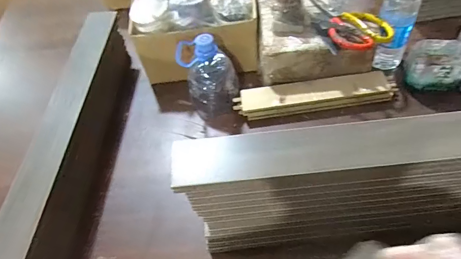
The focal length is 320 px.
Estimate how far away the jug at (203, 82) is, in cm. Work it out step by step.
Endpoints: (196, 36), (228, 113)
Real span ≈ 16.2 cm
Apparent span = sqrt((228 - 196)^2 + (113 - 36)^2) = 83 px
Distance from the camera = focal length * real span / apparent span = 320 * 16.2 / 83 = 62.5 cm
